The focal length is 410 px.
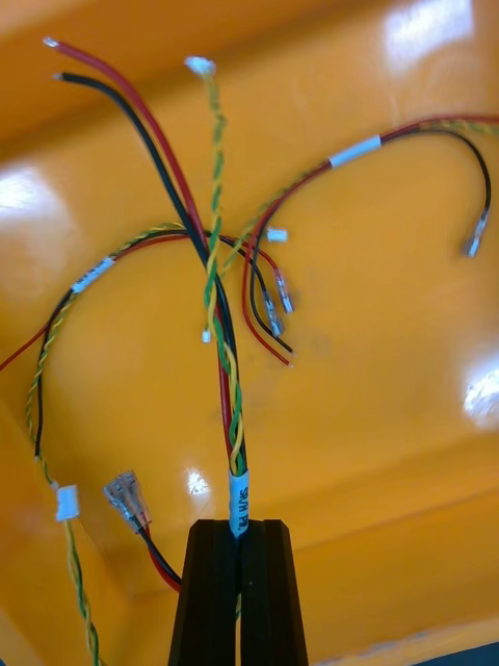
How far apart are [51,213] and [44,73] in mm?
62

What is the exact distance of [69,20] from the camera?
113 mm

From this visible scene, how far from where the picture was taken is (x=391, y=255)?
196mm

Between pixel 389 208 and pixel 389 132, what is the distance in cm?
3.2

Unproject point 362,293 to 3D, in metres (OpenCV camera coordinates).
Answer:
(0.060, -0.019, 0.202)

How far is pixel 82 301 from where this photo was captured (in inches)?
7.79

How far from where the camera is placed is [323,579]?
23.5cm

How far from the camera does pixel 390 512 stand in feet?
0.808

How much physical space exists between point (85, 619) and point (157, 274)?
0.190 metres

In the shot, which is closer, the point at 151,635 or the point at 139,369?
the point at 139,369

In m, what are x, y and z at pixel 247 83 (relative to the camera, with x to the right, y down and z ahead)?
(0.003, -0.104, 0.170)

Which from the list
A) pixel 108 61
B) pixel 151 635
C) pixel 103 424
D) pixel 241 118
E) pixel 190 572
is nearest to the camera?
pixel 190 572

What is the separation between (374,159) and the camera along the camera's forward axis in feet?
0.597

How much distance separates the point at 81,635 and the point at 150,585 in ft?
0.172

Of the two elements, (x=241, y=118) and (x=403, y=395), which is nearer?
(x=241, y=118)

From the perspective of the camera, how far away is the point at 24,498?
21.2 centimetres

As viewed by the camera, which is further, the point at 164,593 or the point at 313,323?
the point at 164,593

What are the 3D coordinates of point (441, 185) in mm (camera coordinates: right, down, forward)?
(92, -67, 187)

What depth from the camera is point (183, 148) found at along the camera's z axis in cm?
17.8

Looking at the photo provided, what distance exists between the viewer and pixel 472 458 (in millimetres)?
236

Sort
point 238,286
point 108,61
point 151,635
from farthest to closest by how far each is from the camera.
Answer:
point 151,635, point 238,286, point 108,61

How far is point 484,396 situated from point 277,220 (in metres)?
0.150

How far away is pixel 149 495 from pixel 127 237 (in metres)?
0.147
